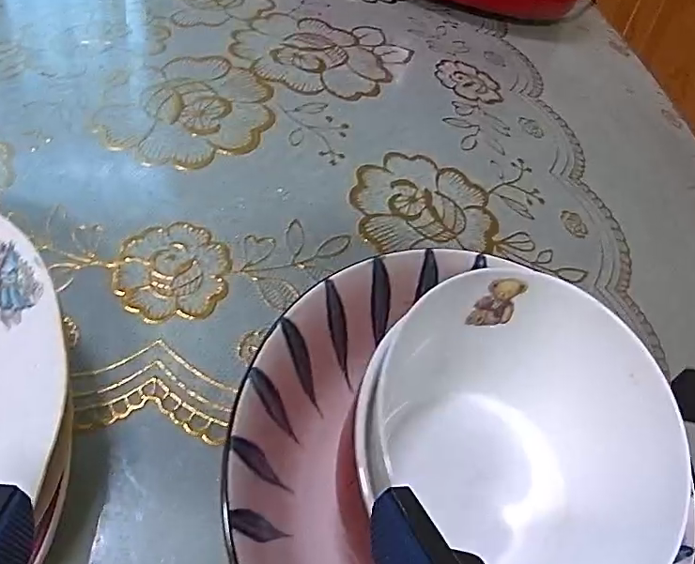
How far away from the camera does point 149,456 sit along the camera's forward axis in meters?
0.20

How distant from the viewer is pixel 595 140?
42.0cm

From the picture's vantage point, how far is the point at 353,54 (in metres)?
0.40

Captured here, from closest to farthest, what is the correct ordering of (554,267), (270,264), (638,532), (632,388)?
1. (638,532)
2. (632,388)
3. (270,264)
4. (554,267)

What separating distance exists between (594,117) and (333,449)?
0.38m

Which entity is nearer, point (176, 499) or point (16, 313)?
point (16, 313)

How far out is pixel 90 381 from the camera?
0.21m

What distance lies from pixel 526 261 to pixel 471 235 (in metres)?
0.03

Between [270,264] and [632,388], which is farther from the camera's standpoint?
[270,264]

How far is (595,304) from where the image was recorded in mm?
186

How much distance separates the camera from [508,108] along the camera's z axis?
408 mm

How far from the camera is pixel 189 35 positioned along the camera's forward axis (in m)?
0.38

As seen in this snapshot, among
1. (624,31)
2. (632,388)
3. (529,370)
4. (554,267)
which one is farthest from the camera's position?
(624,31)

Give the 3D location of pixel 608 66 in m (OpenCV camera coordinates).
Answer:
(0.278, -0.220, 0.524)

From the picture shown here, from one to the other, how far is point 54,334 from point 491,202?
0.836 ft

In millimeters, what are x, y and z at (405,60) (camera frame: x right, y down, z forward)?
(50, -166, 415)

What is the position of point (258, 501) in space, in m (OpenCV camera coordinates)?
(-0.024, 0.064, 0.158)

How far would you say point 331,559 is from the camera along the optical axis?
184 mm

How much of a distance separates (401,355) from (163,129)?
0.21 m

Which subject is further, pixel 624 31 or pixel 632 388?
pixel 624 31

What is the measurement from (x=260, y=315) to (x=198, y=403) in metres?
0.05

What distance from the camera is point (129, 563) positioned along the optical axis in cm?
17.4

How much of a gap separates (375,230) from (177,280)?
0.10m
